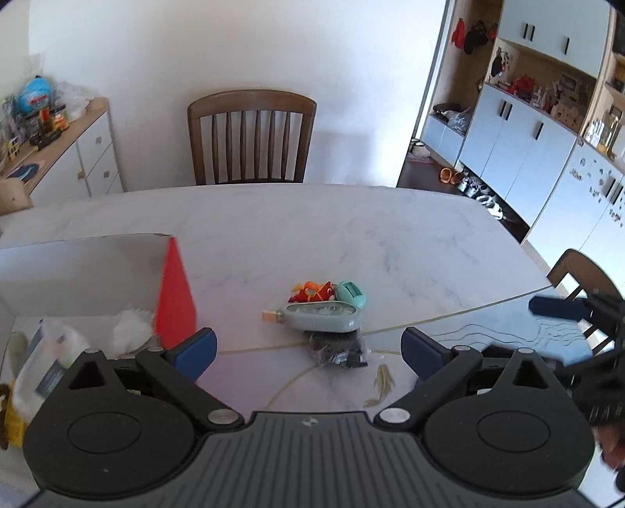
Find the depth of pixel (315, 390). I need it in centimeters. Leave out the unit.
25.8
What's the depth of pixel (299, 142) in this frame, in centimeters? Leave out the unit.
103.8
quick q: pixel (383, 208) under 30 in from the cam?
yes
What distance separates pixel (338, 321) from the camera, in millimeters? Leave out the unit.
273
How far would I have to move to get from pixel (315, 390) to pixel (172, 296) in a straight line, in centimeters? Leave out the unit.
15.5
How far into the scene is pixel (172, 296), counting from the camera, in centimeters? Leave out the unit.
20.5
